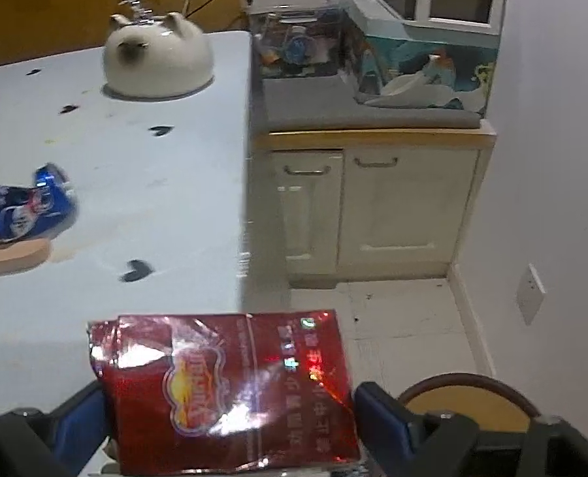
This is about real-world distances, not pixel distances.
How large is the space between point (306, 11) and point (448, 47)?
355 mm

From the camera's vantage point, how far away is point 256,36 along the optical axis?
1.150m

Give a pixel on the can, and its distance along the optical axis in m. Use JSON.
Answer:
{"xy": [22, 209], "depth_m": 0.411}

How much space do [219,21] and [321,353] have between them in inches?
57.92

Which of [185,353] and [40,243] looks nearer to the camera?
[185,353]

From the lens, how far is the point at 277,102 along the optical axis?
3.631 ft

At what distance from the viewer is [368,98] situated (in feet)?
3.543

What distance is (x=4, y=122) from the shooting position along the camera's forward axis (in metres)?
0.653

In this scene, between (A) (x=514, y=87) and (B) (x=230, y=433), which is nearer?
(B) (x=230, y=433)

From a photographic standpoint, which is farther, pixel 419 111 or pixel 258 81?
pixel 419 111

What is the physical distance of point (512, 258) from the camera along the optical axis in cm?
102.1

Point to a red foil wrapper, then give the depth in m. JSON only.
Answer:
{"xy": [228, 392], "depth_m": 0.122}

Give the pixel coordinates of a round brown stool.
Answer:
[466,402]

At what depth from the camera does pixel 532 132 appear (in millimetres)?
898

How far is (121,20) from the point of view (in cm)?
64.3

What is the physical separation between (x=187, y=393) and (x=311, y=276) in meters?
1.245

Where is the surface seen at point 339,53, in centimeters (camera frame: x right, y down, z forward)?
(12.4, -47.7, 118.8)

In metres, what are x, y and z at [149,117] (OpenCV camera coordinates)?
(-0.192, -0.166, 0.623)

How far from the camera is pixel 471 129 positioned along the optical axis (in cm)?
108.3

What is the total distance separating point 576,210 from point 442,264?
0.639m
